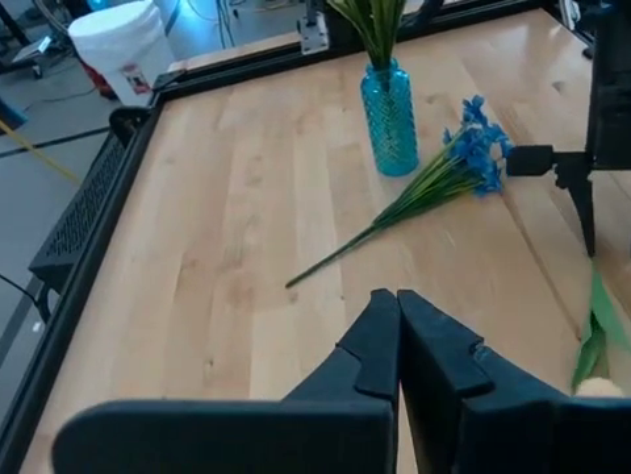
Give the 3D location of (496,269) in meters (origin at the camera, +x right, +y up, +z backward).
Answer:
(0.180, -0.032, -0.408)

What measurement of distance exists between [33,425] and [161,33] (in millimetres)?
2569

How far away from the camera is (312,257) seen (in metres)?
0.481

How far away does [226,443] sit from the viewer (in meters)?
0.035

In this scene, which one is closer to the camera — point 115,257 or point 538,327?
point 538,327

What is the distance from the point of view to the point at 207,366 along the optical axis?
1.379 ft

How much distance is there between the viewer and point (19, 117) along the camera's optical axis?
3473mm

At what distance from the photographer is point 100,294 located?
52.8cm

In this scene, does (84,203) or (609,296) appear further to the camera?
(84,203)

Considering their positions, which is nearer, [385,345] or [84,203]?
[385,345]

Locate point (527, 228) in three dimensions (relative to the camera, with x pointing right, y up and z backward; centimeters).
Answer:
(22.5, 0.9, -43.2)

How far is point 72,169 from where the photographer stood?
280.9 cm

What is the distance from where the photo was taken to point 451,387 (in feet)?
0.194

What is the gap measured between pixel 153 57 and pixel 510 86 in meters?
2.400

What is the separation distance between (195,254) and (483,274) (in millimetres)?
336

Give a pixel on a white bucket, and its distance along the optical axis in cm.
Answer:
(122, 49), 241.4 cm

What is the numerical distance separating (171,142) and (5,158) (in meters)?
3.065

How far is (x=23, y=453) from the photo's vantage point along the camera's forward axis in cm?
40.5
